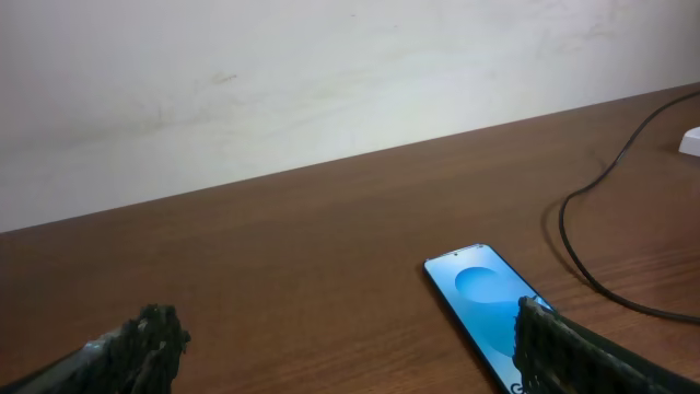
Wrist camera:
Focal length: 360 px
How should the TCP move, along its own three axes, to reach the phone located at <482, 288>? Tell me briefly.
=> Go 12.0 cm right, 14.2 cm down and 18.1 cm forward.
